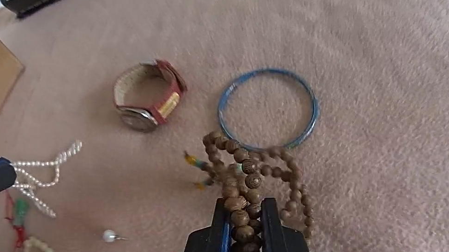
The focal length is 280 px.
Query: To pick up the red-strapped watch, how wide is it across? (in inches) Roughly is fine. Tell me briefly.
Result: Probably around 2 in.
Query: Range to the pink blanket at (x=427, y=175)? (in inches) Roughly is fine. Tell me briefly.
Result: Its depth is about 6 in.
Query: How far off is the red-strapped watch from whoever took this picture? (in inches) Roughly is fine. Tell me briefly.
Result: I'd say 8 in.
